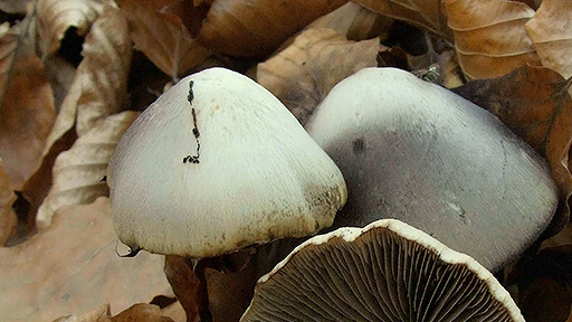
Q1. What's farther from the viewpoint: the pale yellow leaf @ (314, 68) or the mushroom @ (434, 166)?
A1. My answer is the pale yellow leaf.

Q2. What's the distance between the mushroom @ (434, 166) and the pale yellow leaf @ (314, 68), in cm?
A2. Close to 4.9 cm.

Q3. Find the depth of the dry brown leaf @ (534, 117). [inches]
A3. Depth: 7.7 in.

